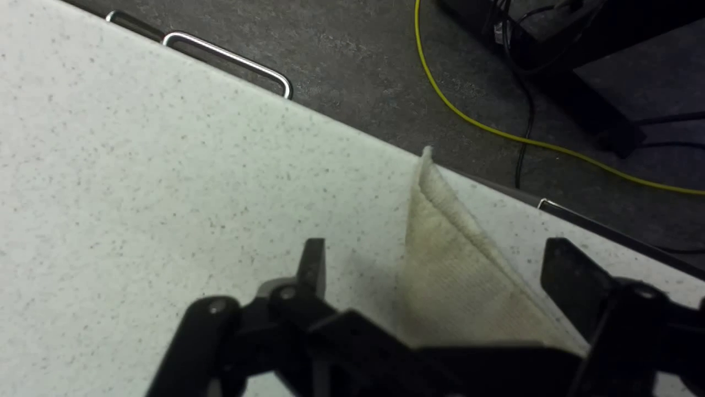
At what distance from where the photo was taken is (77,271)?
8.32 inches

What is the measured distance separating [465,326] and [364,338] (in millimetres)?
116

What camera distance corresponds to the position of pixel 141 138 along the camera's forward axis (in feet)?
0.649

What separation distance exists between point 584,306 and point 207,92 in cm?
17.8

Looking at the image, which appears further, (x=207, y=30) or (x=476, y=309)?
(x=207, y=30)

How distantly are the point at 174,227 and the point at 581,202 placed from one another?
3.405 ft

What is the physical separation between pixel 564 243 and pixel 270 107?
0.450 feet

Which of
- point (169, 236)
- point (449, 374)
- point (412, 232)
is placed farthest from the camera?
point (169, 236)

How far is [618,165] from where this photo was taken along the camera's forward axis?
3.259 feet

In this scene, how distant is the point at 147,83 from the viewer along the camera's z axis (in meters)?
0.194

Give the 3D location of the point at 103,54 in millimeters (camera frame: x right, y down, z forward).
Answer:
(-120, -69, 194)

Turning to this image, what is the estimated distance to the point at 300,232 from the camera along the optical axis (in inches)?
7.77

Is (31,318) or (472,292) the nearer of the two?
(472,292)

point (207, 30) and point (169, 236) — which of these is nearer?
point (169, 236)

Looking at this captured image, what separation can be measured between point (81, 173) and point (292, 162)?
108 millimetres

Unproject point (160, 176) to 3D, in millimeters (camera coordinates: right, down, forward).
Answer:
(-96, -11, 200)

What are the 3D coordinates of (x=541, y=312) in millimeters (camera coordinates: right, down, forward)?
(88, 53, 189)

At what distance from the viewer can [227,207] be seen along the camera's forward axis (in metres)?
0.199

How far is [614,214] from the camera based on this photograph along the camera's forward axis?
3.305ft

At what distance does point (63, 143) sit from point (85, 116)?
1.8 cm

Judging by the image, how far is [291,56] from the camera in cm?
101.5

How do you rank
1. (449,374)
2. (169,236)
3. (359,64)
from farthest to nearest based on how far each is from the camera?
(359,64) → (169,236) → (449,374)

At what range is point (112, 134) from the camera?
19.9cm
